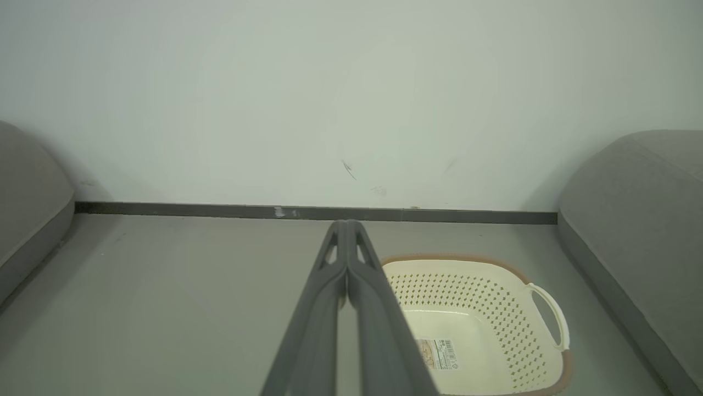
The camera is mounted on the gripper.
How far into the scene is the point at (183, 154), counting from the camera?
66 centimetres

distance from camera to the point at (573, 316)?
55 centimetres

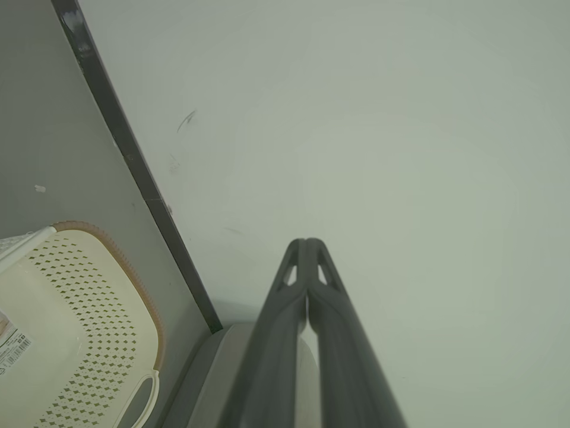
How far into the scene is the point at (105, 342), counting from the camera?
48 centimetres

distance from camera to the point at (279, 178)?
59 centimetres

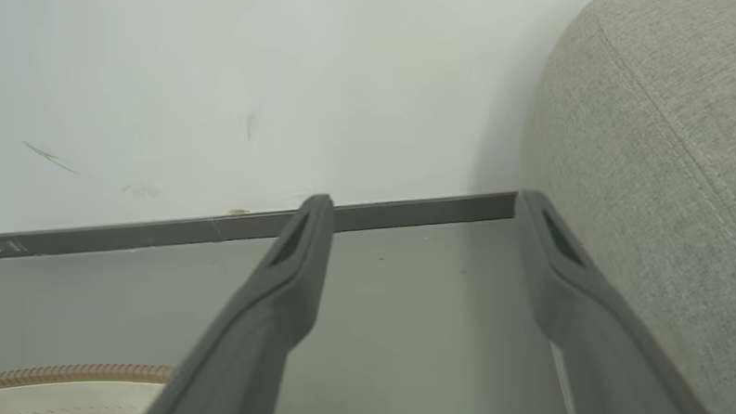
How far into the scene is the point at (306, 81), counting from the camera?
45 centimetres

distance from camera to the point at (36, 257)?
67 centimetres

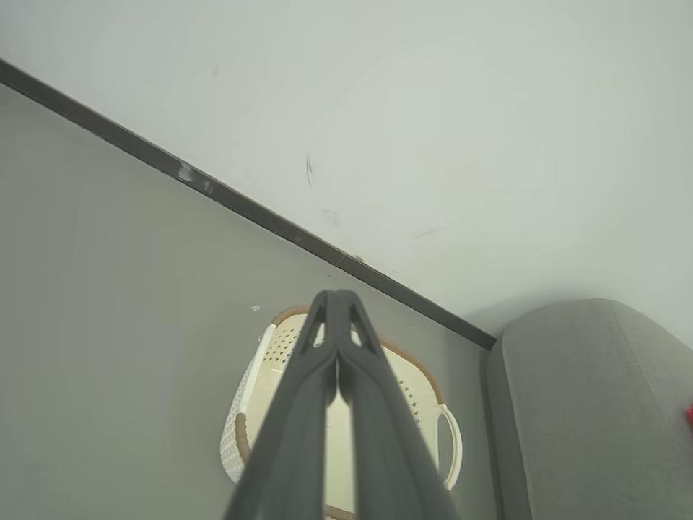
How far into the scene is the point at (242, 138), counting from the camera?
59 centimetres

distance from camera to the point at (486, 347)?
88 centimetres

